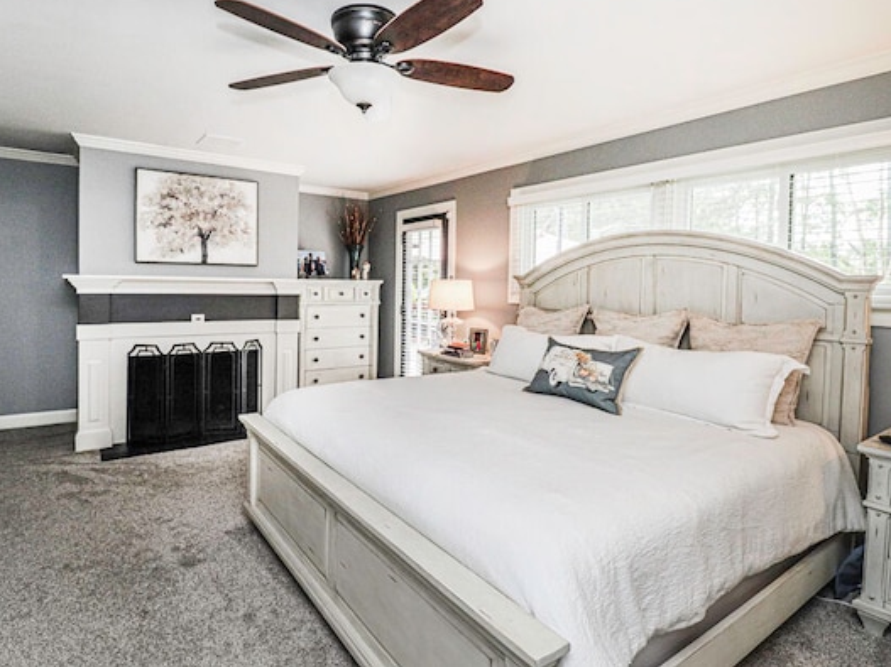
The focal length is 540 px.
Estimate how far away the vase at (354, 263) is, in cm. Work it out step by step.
Edges: (354, 243), (354, 279)
True size: about 40.4 cm
Size in pixels = 279 - 243 = 36 px
Depth = focal length * true size / size in pixels = 540 * 40.4 / 36 = 606.0 cm
